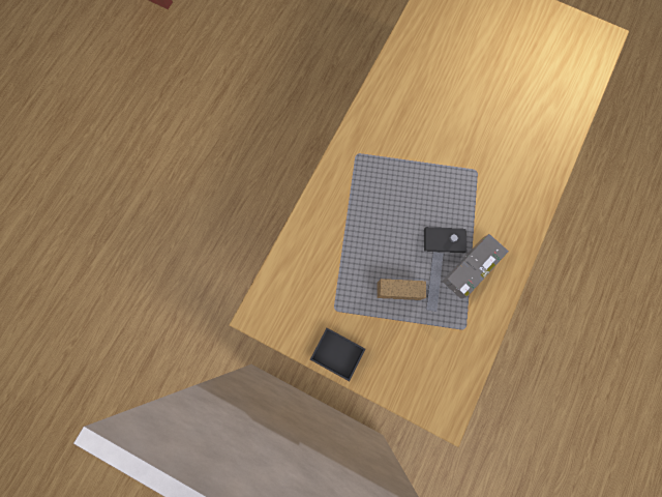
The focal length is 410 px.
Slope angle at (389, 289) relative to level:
0°
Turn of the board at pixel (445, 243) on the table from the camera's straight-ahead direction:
89°
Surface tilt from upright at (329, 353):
90°
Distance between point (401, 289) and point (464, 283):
0.133 metres
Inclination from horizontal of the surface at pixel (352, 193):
1°
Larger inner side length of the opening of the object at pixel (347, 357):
0.081 metres
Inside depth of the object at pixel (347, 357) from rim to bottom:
0.024 metres
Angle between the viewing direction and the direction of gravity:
12°
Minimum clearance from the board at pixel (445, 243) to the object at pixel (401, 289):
0.073 metres
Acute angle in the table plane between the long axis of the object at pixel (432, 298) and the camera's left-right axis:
81°
